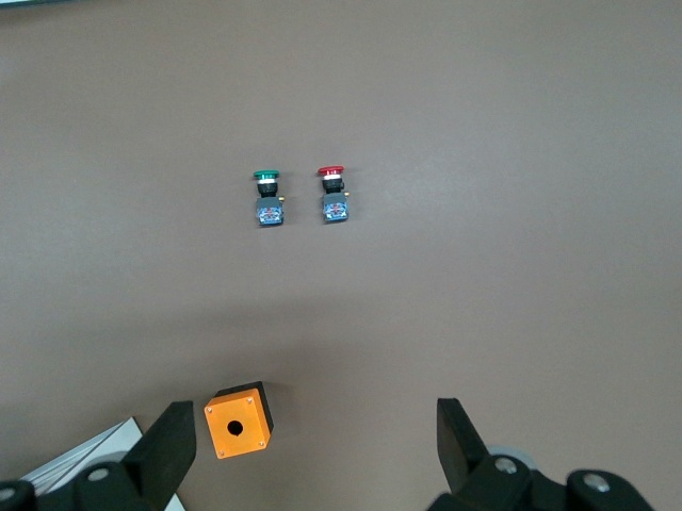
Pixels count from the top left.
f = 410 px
Q: For this image, determine the depth of pixel (546,187). Round it.
A: 0.61 meters.
Q: Tell me the distance between the camera and the orange box at (237,422). Round it.
A: 0.59 meters.
Q: What's the length of the vector from pixel (546,187) to the orange box at (237,422)? Round it.
A: 0.57 meters.
Q: distance from camera to pixel (23,277)? Round it.
A: 0.63 meters.
Q: What's the 3D distance pixel (115,373) to pixel (65,291)? Round it.
A: 0.15 meters.
Q: Report the depth value at pixel (371,465). Round it.
A: 0.65 meters.
Q: Checking: how far is pixel (65,291) from my camera right now? Round it.
A: 0.63 meters.
